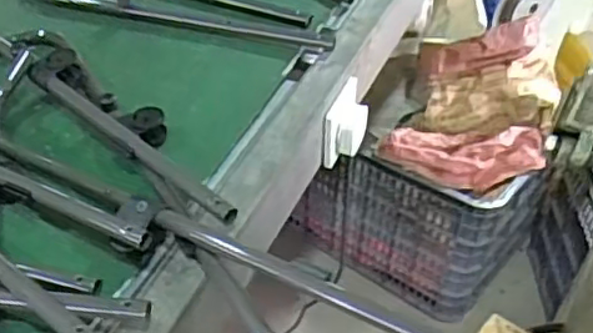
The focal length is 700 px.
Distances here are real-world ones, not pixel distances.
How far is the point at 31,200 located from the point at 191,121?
25.0cm

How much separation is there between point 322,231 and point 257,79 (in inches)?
35.82

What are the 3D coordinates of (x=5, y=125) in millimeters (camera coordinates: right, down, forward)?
(-358, -52, 829)

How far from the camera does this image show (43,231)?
0.712 meters

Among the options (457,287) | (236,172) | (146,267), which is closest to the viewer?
(146,267)

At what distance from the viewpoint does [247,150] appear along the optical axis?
803 millimetres

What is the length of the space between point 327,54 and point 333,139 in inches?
4.54

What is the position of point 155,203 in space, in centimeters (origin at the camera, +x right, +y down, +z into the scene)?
(-14.3, 3.8, 69.7)

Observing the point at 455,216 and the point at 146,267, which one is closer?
the point at 146,267

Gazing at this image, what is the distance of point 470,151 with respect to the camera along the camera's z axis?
1.449 meters

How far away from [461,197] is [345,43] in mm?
581

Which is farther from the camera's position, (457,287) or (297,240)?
(297,240)

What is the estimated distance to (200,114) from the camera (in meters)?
0.885

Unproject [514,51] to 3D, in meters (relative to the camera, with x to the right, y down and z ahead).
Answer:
(0.434, -0.229, 1.495)

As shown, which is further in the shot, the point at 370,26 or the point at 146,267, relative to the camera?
the point at 370,26

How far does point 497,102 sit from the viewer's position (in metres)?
1.528

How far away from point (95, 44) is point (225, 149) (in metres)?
0.262

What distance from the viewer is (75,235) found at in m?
0.703

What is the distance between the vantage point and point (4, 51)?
0.909 metres

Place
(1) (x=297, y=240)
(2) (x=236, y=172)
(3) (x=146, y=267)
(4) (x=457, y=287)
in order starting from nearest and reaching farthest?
(3) (x=146, y=267) < (2) (x=236, y=172) < (4) (x=457, y=287) < (1) (x=297, y=240)

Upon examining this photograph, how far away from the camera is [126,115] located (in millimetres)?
805

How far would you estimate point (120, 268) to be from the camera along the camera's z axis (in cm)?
66.7

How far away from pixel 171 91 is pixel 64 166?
0.187m
